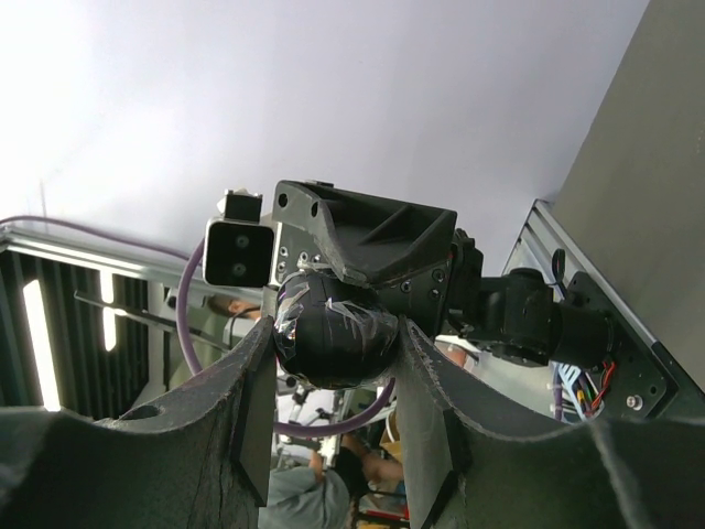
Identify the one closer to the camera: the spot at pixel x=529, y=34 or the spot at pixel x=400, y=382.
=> the spot at pixel x=400, y=382
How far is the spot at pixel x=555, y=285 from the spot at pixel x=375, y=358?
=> 20.2 inches
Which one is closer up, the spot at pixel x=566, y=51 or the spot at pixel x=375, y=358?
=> the spot at pixel x=375, y=358
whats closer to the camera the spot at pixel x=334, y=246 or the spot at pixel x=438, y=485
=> the spot at pixel x=438, y=485
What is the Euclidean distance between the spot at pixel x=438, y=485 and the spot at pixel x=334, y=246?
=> 4.1 inches
